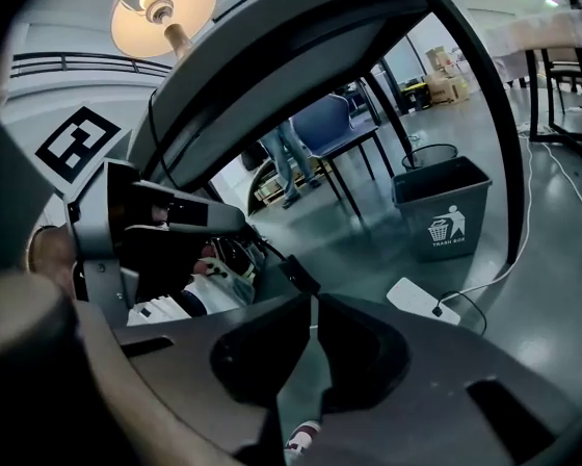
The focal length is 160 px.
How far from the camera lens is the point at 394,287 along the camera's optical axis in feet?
1.46

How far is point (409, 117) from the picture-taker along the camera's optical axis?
200.3 cm

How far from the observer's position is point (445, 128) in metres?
1.01

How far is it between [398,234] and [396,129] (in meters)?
0.50

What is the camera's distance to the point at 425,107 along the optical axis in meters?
1.90

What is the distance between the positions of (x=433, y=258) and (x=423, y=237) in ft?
0.41

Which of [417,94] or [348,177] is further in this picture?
[417,94]

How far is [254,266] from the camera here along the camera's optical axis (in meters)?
1.04

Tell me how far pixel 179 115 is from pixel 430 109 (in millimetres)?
3828

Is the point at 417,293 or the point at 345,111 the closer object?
the point at 417,293

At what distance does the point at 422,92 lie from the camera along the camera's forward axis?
172.6 centimetres

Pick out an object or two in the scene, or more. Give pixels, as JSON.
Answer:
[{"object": "lamp", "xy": [164, 3]}]

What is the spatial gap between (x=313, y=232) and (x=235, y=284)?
60.1cm

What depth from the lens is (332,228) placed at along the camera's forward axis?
0.99 m

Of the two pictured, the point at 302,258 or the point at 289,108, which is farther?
the point at 302,258

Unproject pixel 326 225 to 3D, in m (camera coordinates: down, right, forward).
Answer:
(-0.052, 0.247, 1.060)

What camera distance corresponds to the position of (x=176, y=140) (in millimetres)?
248

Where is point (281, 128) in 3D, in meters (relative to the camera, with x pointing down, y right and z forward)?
(-1.119, -0.130, 1.483)
